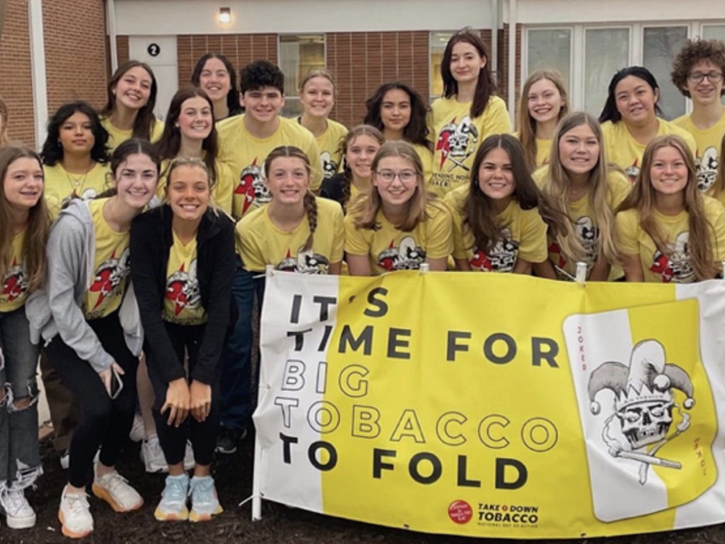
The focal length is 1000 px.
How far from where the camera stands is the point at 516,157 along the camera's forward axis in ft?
14.5

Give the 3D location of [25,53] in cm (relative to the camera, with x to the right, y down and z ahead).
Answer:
(-605, -393, 1789)

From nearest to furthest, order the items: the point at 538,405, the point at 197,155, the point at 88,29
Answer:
the point at 538,405, the point at 197,155, the point at 88,29

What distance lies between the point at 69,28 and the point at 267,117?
1587cm

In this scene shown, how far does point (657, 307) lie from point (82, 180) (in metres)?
2.73

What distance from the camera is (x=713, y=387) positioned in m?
4.16

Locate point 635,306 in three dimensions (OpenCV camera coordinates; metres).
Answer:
(1.12, 0.14, 4.11)

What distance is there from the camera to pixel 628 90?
5.05 metres

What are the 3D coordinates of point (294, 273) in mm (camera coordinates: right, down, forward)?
(-298, 6, 4342)

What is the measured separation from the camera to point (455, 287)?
4202 mm

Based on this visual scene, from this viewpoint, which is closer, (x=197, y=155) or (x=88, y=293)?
(x=88, y=293)

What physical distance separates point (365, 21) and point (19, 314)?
18.2 metres

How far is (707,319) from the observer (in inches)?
163

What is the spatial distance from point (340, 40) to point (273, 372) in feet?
59.9

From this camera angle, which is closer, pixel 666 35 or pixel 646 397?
pixel 646 397

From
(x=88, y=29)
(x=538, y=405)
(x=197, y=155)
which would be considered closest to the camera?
(x=538, y=405)

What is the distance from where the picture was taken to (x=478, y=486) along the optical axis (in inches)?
158

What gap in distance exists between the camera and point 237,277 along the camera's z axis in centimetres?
497

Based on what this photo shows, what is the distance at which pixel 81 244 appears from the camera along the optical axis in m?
4.16

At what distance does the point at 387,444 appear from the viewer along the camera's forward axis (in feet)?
13.4

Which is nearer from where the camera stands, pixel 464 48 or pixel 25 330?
pixel 25 330

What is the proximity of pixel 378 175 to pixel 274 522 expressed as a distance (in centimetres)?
159

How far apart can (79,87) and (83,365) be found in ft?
57.3
